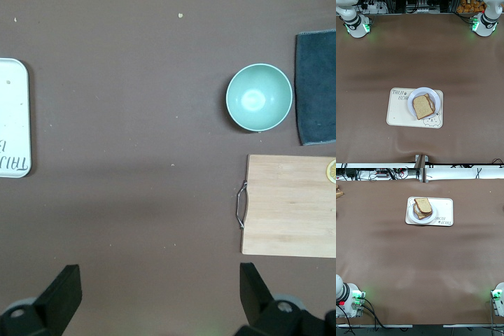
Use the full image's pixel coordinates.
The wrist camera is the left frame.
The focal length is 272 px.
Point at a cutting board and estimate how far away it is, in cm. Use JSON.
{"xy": [302, 206], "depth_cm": 61.9}
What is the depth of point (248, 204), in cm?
62.2
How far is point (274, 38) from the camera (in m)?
0.570
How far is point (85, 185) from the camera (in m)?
0.630
